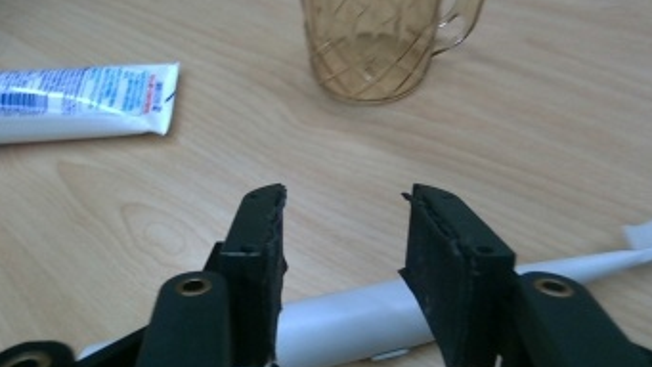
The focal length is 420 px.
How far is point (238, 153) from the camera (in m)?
0.220
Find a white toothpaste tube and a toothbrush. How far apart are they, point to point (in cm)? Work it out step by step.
White toothpaste tube: at (62, 104), depth ≈ 22.2 cm
Toothbrush: at (360, 323), depth ≈ 14.6 cm
Gap in the image plane ≈ 17.8 cm
Depth gap = 22.2 - 14.6 = 7.6 cm
Distance = √(gap in the image plane² + depth gap²) = √(17.8² + 7.6²) = 19.4 cm
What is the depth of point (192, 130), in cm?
23.4
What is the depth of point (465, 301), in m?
0.074
